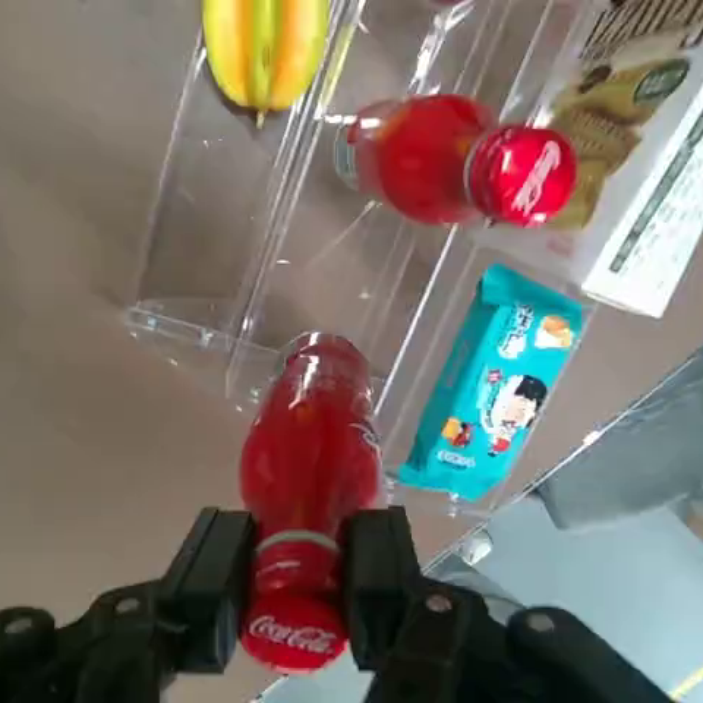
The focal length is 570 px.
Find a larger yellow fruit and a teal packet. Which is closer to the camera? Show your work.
Larger yellow fruit: pixel (262, 44), depth ≈ 30.7 cm
Teal packet: pixel (489, 388), depth ≈ 27.1 cm
Comparison: 27.1 < 30.7
Closer: teal packet
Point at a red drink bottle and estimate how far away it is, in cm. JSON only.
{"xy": [311, 447], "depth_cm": 15.5}
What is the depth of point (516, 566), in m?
1.548
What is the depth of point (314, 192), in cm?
40.3
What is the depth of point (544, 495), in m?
0.952
